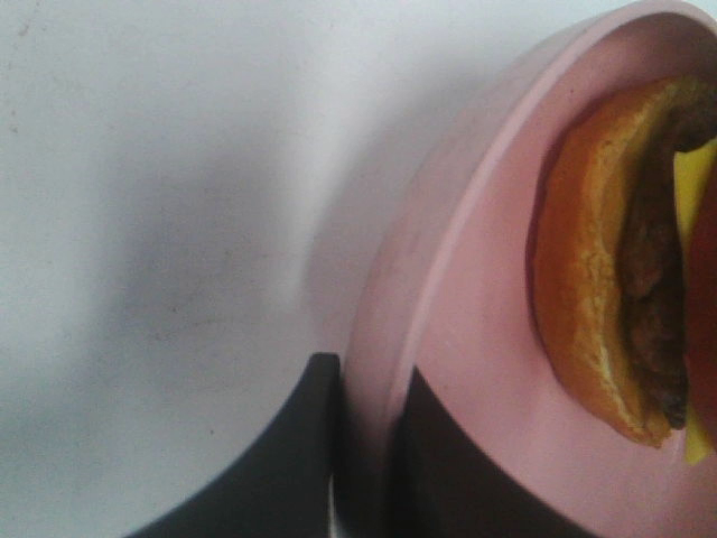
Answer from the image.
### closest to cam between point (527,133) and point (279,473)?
Point (279,473)

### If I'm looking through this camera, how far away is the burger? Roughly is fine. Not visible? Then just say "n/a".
13 cm

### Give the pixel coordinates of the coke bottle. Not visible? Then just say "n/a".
n/a

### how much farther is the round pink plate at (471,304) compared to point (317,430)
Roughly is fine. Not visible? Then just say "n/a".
5 cm

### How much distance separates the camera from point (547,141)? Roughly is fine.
14 cm

